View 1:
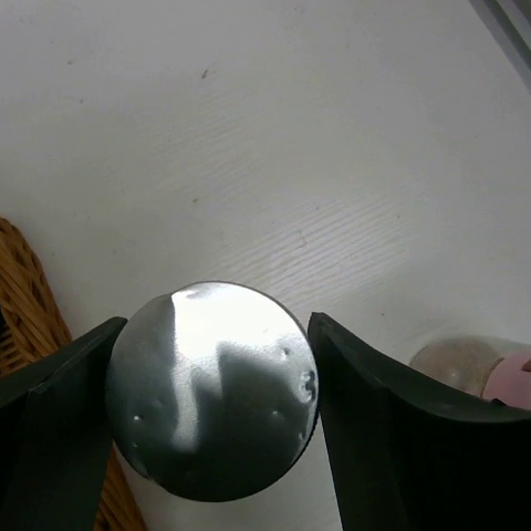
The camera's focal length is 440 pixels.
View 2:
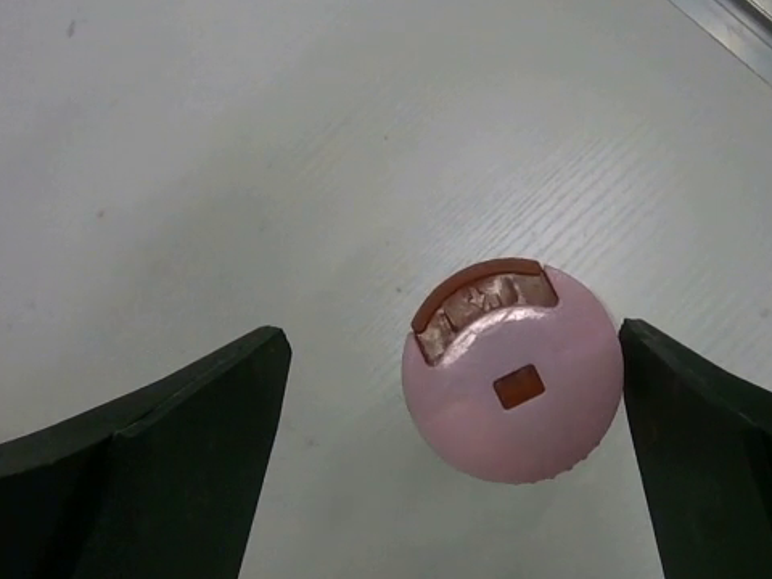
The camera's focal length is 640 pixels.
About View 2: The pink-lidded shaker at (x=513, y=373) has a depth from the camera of 13.0 cm.
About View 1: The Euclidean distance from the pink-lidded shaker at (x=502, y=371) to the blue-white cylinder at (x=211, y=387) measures 13.0 cm.
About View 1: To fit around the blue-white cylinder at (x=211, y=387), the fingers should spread 5.6 cm.
